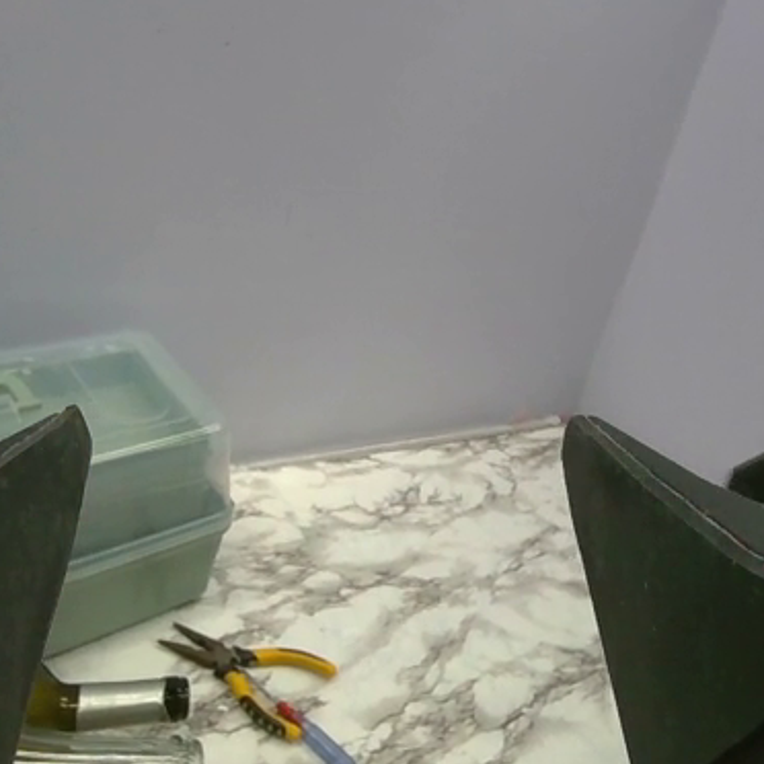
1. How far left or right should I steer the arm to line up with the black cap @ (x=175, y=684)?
Left 11.5 centimeters
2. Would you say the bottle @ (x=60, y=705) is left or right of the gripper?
Left
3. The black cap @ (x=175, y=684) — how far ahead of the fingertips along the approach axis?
7.7 centimeters
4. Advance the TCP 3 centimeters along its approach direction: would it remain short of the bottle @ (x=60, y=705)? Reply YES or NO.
YES
